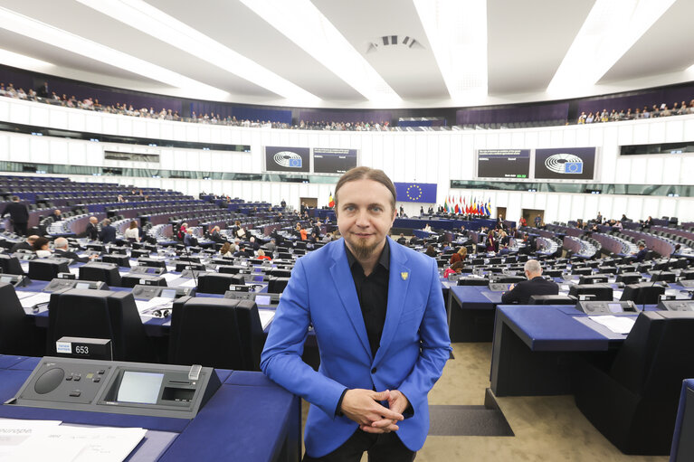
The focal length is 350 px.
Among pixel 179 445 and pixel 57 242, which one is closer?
pixel 179 445

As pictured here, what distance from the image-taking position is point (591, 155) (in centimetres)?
2256

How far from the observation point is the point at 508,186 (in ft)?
87.1

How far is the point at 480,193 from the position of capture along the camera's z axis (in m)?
27.7

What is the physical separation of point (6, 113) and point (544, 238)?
30594mm

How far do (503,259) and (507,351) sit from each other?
867 centimetres

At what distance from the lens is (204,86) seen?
3084 centimetres

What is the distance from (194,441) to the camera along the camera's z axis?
3.49ft

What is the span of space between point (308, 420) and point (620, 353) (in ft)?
7.38

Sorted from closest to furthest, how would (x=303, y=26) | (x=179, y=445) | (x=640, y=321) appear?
(x=179, y=445)
(x=640, y=321)
(x=303, y=26)

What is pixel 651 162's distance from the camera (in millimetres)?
20562

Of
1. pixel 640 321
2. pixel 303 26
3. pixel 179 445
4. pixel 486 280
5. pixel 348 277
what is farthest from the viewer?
pixel 303 26

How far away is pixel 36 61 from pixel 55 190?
46.5 ft

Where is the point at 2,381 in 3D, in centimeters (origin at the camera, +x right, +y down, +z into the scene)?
(-128, 56, 129)

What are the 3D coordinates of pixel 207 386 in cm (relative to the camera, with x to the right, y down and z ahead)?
(-51, 57, 127)

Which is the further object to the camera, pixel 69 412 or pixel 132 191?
pixel 132 191

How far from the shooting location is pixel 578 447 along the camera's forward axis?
101 inches

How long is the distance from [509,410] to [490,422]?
0.79 ft

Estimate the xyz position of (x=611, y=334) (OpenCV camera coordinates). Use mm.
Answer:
(1826, 719, 2393)

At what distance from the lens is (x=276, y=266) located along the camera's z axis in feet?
25.4

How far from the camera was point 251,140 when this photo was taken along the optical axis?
30266 millimetres

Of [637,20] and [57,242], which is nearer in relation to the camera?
[57,242]

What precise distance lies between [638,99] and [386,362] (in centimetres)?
2991
